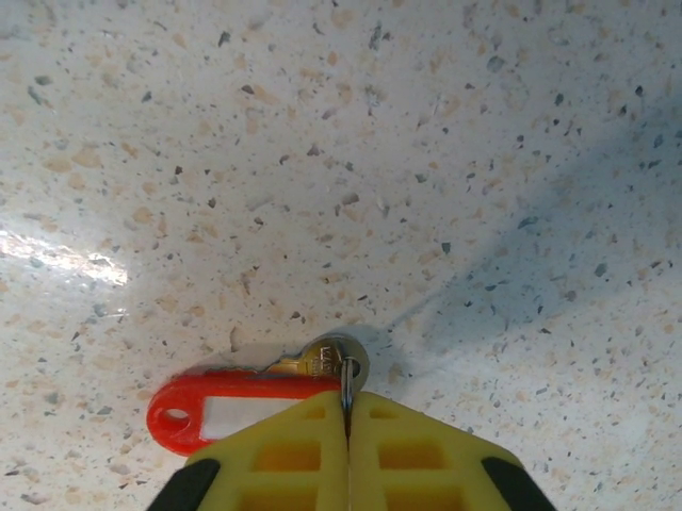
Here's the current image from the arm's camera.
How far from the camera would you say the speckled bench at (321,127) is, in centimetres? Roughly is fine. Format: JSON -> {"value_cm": 8}
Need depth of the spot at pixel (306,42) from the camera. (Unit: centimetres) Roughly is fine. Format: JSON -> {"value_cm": 8}
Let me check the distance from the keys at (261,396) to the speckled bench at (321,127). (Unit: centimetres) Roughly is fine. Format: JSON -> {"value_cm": 6}
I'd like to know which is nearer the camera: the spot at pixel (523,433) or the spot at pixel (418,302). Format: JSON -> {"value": "spot at pixel (418,302)"}
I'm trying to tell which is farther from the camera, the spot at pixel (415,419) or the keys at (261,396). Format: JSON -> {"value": "keys at (261,396)"}
